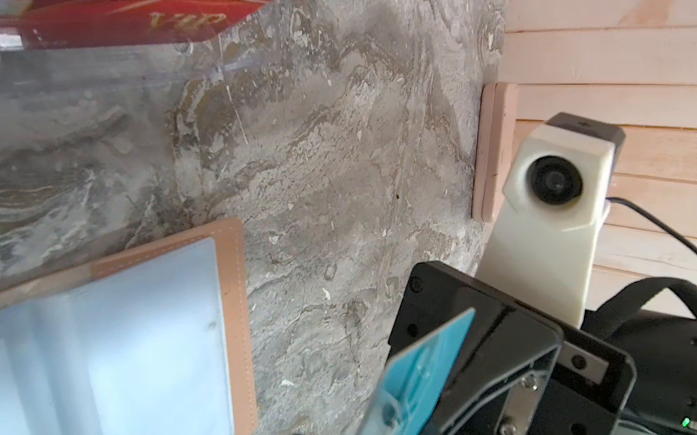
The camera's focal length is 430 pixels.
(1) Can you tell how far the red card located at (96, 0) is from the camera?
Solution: 102mm
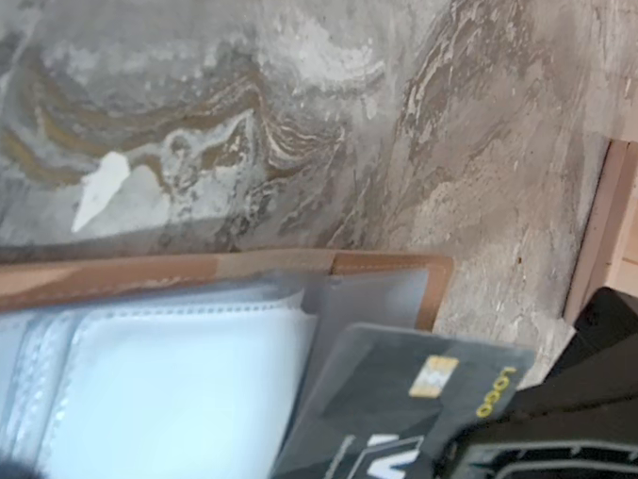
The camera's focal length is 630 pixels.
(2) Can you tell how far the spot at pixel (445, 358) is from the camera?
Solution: 147mm
